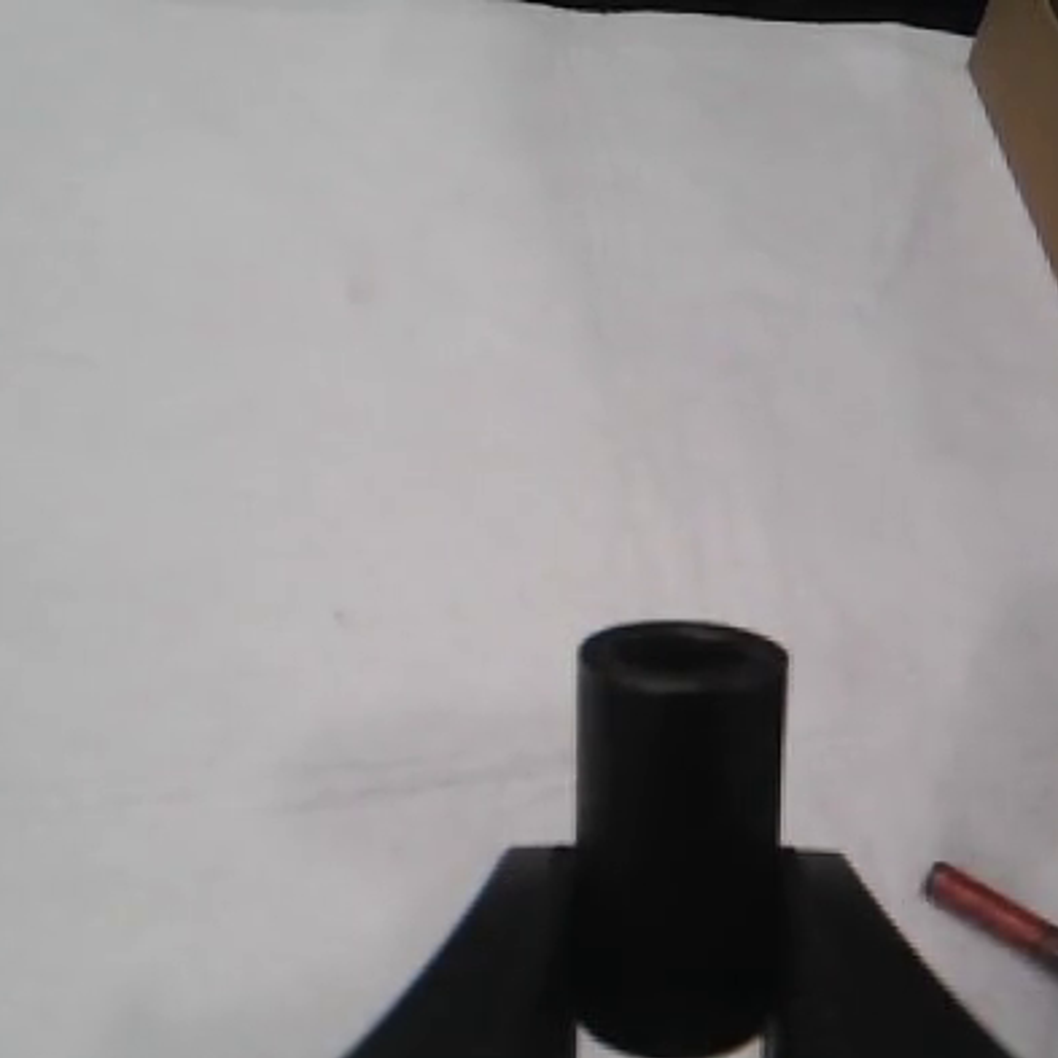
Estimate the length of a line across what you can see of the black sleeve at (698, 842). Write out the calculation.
Actual size ≈ 1.8 cm
Edge pixels: (574, 842), (779, 842)
Size in pixels = 779 - 574 = 205 px
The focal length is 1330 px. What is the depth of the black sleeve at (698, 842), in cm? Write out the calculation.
Depth = focal length × actual size / size in pixels = 1330 × 1.8 / 205 = 11.7 cm
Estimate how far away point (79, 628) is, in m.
0.30
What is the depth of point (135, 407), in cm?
33.6
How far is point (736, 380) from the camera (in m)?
0.38
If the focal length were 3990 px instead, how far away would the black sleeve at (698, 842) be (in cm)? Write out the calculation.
Depth = focal length × actual size / size in pixels = 3990 × 1.8 / 205 = 35.0 cm
